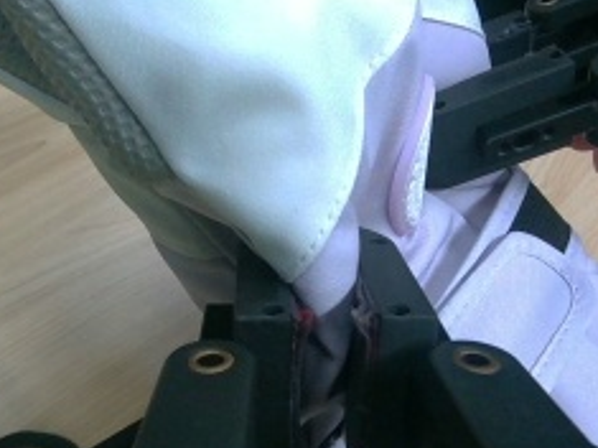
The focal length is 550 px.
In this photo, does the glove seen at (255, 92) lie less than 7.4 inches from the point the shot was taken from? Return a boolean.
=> True
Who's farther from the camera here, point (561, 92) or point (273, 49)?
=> point (561, 92)
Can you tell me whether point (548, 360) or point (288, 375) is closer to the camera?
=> point (288, 375)
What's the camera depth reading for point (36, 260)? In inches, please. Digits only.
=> 10.6
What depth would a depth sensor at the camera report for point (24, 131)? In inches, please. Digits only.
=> 12.1
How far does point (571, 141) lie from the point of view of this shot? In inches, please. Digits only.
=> 5.2
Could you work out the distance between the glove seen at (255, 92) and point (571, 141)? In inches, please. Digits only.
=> 3.5
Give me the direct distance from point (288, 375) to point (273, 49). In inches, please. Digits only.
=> 1.8
